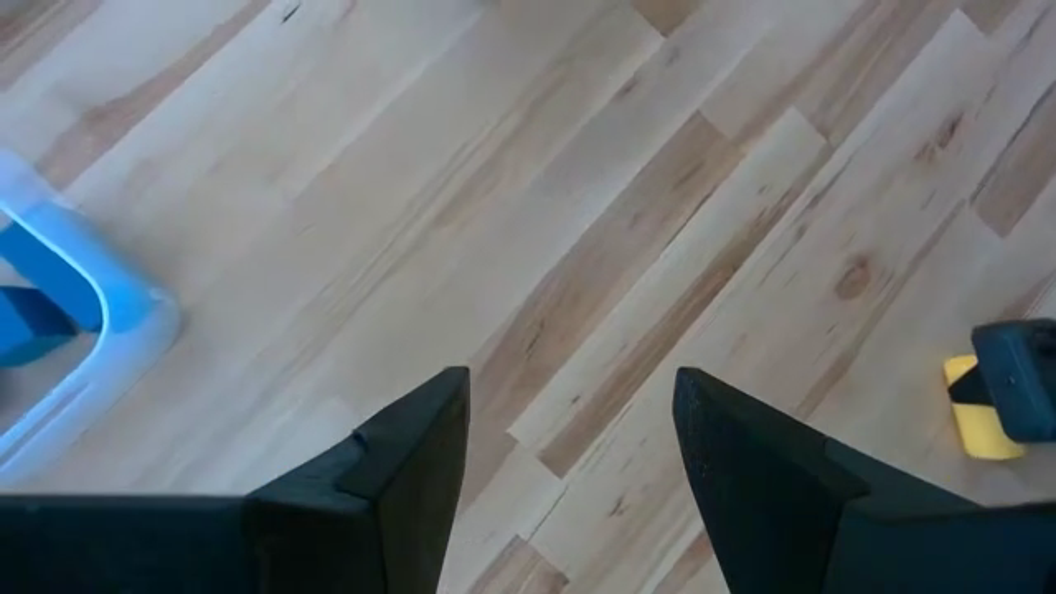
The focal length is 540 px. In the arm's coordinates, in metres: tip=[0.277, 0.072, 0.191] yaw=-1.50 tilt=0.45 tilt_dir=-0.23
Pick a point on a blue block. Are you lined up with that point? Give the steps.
Blue block: at (38, 329)
Where the gripper would land: (500, 363)
Gap right in the picture ≈ -0.226 m
Gap up in the picture ≈ 0.018 m
Picture right, in the arm's axes = (cos(yaw), sin(yaw)) = (cos(-1.50), sin(-1.50)) = (0.071, -0.997)
Picture up, in the arm's axes = (-sin(yaw), cos(yaw)) = (0.997, 0.071)
Move = gap right * picture right + gap up * picture up = -0.226 * (0.071, -0.997) + 0.018 * (0.997, 0.071) = (0.002, 0.227) m
Goal = tip + move = (0.277, 0.072) + (0.002, 0.227) = (0.279, 0.299) m
Distance to move = sqrt(0.002^2 + 0.227^2) = 0.227 m
Lined up (within 0.02 m)? 0.227 >= 0.02, so no
